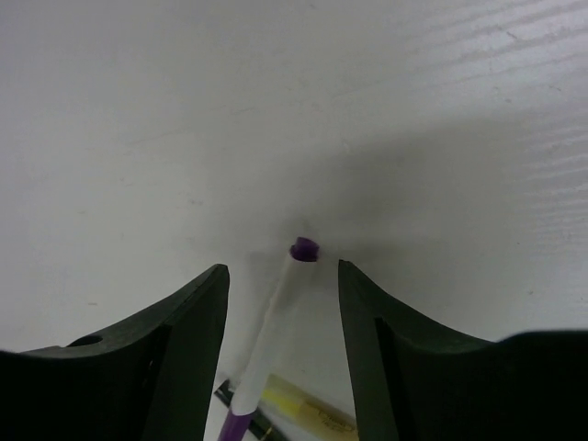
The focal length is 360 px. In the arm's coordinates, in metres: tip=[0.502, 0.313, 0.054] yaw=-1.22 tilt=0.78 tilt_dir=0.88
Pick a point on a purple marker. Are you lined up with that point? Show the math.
Purple marker: at (297, 270)
Spot straight below the gripper: (297, 260)
Gap right in the picture ≈ -0.002 m
Gap up in the picture ≈ -0.006 m
Picture right, in the arm's axes = (cos(yaw), sin(yaw)) = (cos(-1.22), sin(-1.22)) = (0.344, -0.939)
Picture up, in the arm's axes = (-sin(yaw), cos(yaw)) = (0.939, 0.344)
Move = gap right * picture right + gap up * picture up = -0.002 * (0.344, -0.939) + (-0.006) * (0.939, 0.344) = (-0.006, 0.000) m
New position = tip + move = (0.502, 0.313) + (-0.006, 0.000) = (0.496, 0.313) m
Distance to move = sqrt((-0.006)^2 + 0.000^2) = 0.006 m
Lined up (within 0.02 m)? 0.006 < 0.02, so yes
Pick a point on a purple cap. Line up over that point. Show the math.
Purple cap: at (305, 250)
Spot straight below the gripper: (297, 260)
Gap right in the picture ≈ 0.004 m
Gap up in the picture ≈ 0.005 m
Picture right, in the arm's axes = (cos(yaw), sin(yaw)) = (cos(-1.22), sin(-1.22)) = (0.344, -0.939)
Picture up, in the arm's axes = (-sin(yaw), cos(yaw)) = (0.939, 0.344)
Move = gap right * picture right + gap up * picture up = 0.004 * (0.344, -0.939) + 0.005 * (0.939, 0.344) = (0.006, -0.002) m
New position = tip + move = (0.502, 0.313) + (0.006, -0.002) = (0.508, 0.311) m
Distance to move = sqrt(0.006^2 + (-0.002)^2) = 0.006 m
Lined up before the move (within 0.02 m)? 0.006 < 0.02, so yes
